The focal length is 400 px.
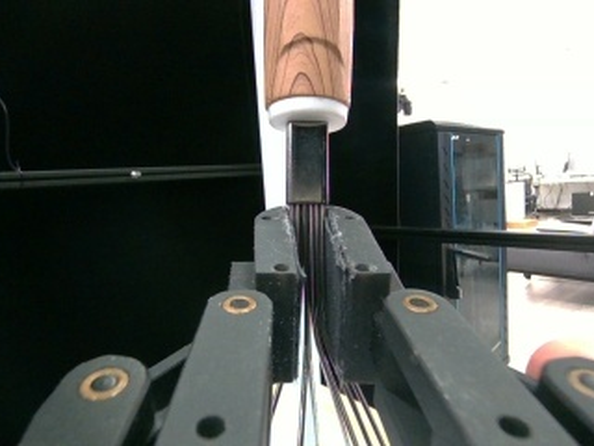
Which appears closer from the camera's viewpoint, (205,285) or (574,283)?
(205,285)

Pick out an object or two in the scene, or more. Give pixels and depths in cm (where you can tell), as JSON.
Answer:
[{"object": "dark wires", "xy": [309, 227]}, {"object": "wooden handle", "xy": [309, 51], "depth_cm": 10.9}]

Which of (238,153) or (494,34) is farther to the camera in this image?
(494,34)

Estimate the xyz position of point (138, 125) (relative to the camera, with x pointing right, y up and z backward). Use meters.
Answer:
(-0.456, 0.280, -1.131)

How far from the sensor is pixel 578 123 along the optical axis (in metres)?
3.98

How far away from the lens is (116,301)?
113.0 cm

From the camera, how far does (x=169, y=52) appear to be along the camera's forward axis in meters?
1.18

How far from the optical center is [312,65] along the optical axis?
0.356ft

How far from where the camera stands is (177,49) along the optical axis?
119.3 cm

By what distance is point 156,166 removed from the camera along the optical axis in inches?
46.31

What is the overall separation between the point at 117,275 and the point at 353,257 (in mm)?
1178

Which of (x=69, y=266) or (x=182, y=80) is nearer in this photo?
(x=69, y=266)

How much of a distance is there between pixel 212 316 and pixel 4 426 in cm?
126.5

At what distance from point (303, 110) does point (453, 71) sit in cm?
470.3

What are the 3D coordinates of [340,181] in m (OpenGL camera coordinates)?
(0.142, 0.138, -1.349)

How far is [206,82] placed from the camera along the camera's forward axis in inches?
49.56

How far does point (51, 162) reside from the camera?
996 millimetres

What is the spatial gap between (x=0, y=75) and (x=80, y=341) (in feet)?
2.32
